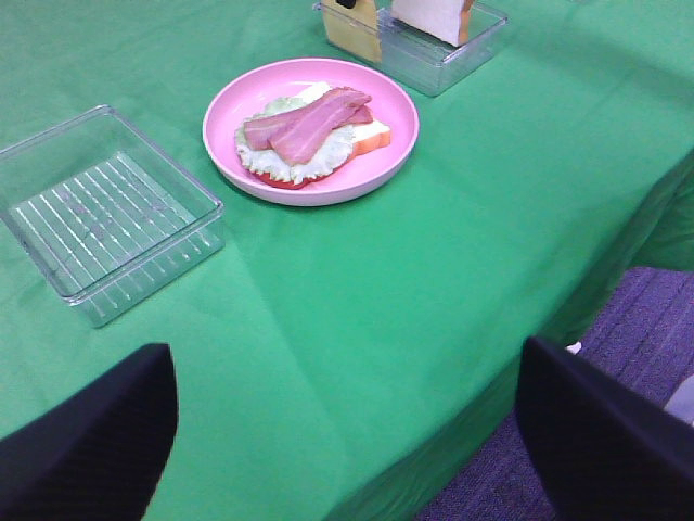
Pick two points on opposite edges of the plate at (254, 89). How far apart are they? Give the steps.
True span ≈ 20.7 cm
Edges: (203, 131), (418, 131)
Apparent span = 418 − 203 = 215 px
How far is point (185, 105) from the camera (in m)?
0.59
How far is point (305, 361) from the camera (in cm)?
39.2
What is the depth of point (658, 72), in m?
0.63
